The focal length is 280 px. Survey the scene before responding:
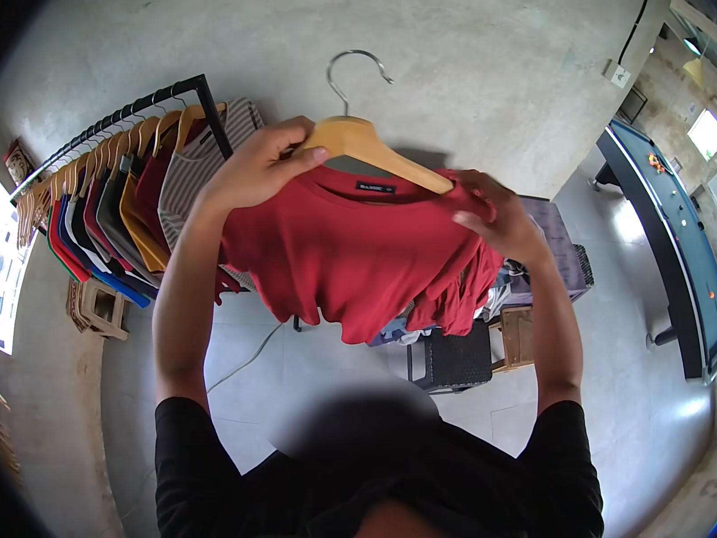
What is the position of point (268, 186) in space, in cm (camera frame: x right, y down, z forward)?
(-8.7, -7.8, 24.5)

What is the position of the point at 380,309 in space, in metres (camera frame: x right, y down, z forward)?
(0.054, 0.102, 0.685)

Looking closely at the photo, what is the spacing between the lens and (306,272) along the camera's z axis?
0.54 meters

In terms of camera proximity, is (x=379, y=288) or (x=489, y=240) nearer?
(x=489, y=240)

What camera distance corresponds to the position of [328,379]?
135.2cm

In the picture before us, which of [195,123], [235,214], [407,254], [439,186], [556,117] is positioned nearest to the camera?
[439,186]

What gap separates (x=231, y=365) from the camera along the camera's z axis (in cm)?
136.5

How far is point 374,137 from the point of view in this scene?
24.8 centimetres

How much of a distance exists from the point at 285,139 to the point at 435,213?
222 millimetres

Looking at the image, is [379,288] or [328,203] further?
[379,288]

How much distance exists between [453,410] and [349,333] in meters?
0.98

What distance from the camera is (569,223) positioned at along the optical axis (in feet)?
6.02

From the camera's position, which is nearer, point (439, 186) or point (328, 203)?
point (439, 186)

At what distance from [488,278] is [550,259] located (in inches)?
23.22

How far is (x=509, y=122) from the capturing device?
0.80 meters

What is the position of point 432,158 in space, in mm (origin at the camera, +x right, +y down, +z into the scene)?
(288, -440, 1007)

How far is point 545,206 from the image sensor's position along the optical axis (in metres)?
1.11

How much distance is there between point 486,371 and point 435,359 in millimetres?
233

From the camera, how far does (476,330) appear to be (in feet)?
3.43

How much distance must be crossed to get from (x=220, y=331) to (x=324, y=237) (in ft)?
4.41

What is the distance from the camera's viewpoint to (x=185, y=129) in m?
0.51

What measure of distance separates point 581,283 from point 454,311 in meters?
0.75

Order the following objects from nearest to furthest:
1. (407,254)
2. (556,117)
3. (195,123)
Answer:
(407,254) < (195,123) < (556,117)
